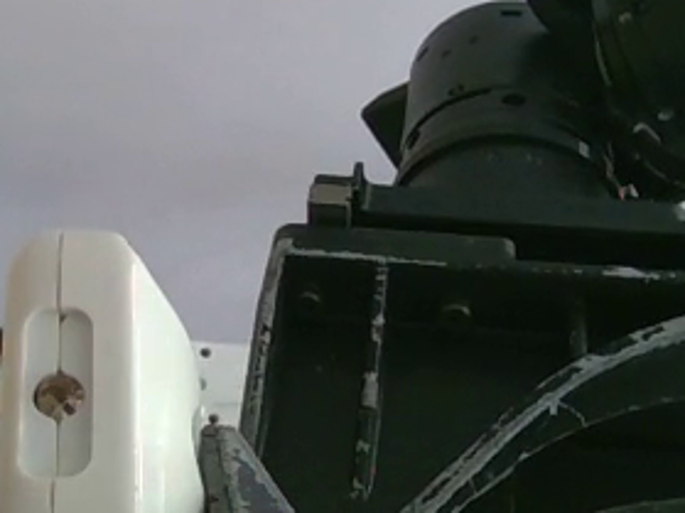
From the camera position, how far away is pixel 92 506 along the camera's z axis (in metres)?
0.097

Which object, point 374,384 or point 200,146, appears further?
point 200,146

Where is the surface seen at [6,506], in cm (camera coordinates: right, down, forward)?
(-3.3, 2.4, 9.8)

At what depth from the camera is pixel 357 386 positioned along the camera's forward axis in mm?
215

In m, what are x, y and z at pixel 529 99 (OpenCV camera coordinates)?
(0.046, -0.040, 0.280)

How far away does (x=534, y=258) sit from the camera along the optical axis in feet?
0.762

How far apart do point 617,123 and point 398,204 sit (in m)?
0.082

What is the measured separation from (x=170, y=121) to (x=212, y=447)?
2.148 feet

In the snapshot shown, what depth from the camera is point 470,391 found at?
0.216 meters

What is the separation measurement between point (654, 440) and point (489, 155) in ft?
0.248

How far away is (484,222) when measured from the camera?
229mm

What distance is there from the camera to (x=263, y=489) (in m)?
0.114

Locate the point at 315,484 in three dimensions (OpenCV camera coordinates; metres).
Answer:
(-0.006, 0.043, 0.199)

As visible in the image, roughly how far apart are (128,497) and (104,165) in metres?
0.696

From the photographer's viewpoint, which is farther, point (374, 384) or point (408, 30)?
point (408, 30)

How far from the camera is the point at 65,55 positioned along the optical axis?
0.723m

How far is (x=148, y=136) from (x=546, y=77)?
514 millimetres

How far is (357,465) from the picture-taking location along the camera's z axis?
0.201 m

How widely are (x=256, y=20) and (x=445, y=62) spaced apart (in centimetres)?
45.6

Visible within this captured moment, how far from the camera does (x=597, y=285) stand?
217 mm
